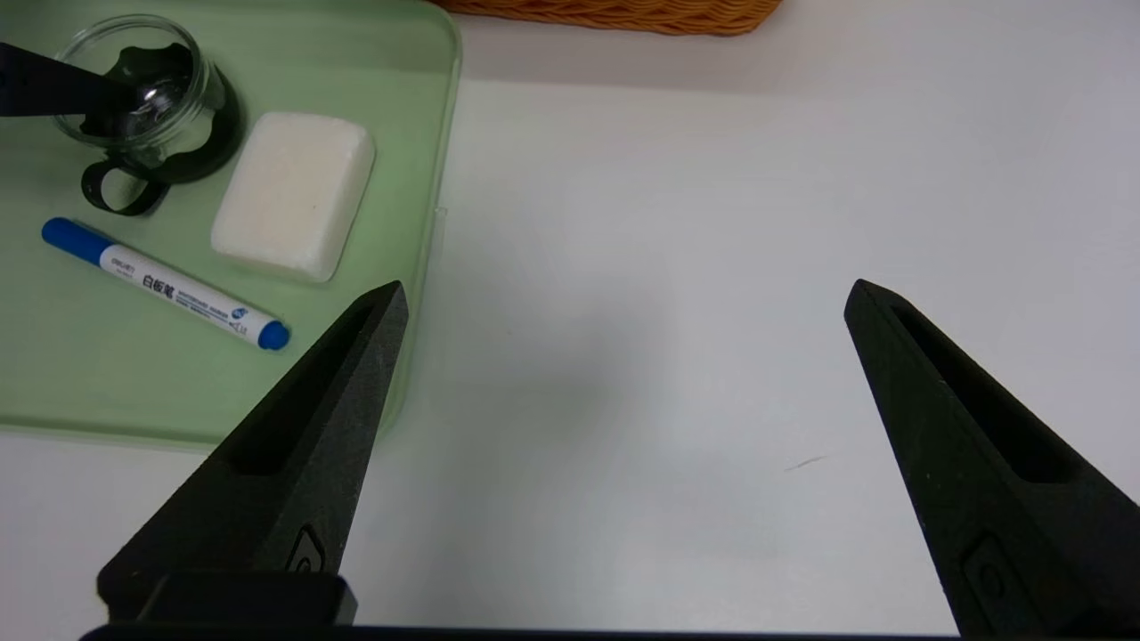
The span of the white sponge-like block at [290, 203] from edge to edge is 6 cm.
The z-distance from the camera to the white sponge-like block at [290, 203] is 29 cm.
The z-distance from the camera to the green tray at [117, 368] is 30 cm.
